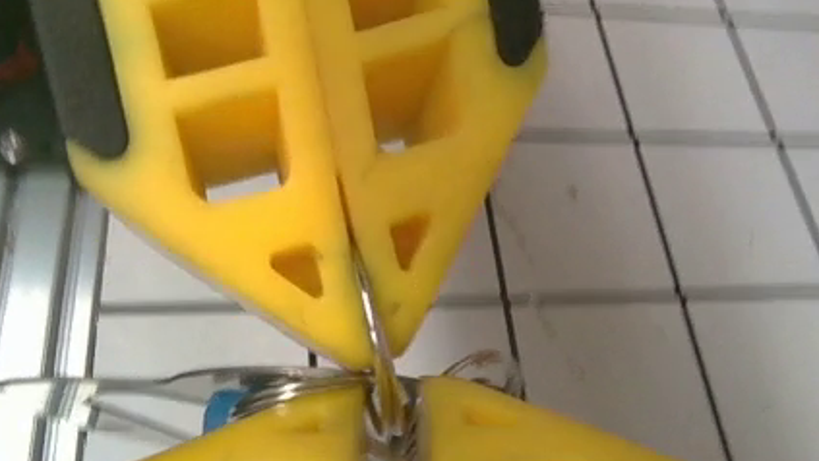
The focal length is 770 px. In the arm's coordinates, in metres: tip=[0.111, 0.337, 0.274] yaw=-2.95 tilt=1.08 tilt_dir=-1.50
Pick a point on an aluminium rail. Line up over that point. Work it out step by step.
Aluminium rail: pixel (10, 305)
Spot straight below the gripper: (393, 420)
Error right in the picture ≈ -0.119 m
Error up in the picture ≈ 0.111 m
Picture right, in the arm's axes = (cos(yaw), sin(yaw)) = (cos(-2.95), sin(-2.95)) = (-0.982, -0.190)
Picture up, in the arm's axes = (-sin(yaw), cos(yaw)) = (0.190, -0.982)
Move = error right × picture right + error up × picture up = -0.119 × (-0.982, -0.190) + 0.111 × (0.190, -0.982) = (0.138, -0.086) m
Target = tip + move = (0.111, 0.337) + (0.138, -0.086) = (0.249, 0.251) m
Length of the move = √(0.138² + (-0.086)²) = 0.163 m
Lined up to begin with (within 0.02 m)? 0.163 ≥ 0.02, so no
